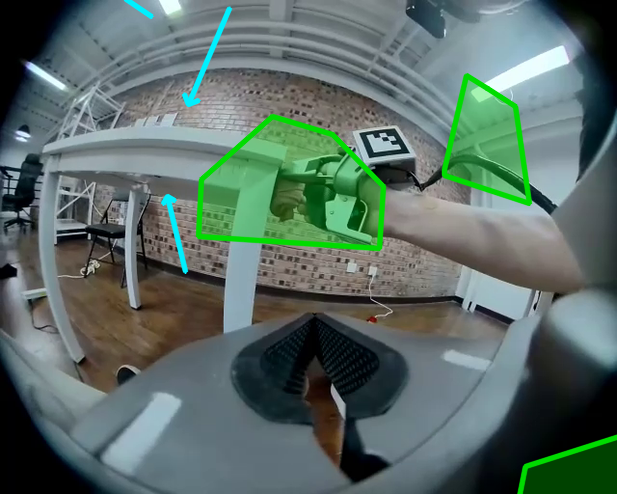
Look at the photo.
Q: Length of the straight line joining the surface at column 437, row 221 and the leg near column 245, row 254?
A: 10.3 inches
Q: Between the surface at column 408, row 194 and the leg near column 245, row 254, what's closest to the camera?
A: the surface at column 408, row 194
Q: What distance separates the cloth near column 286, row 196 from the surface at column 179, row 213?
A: 57.8 inches
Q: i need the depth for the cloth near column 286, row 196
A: 9.2 inches
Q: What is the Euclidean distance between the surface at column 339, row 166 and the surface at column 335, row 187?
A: 1.0 inches
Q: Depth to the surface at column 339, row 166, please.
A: 6.3 inches
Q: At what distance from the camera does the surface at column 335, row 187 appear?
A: 6.7 inches
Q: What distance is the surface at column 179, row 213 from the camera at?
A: 42.1 inches
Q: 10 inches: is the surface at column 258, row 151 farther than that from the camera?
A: nope
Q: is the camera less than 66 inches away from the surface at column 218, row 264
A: yep
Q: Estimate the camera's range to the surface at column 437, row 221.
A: 5.0 inches
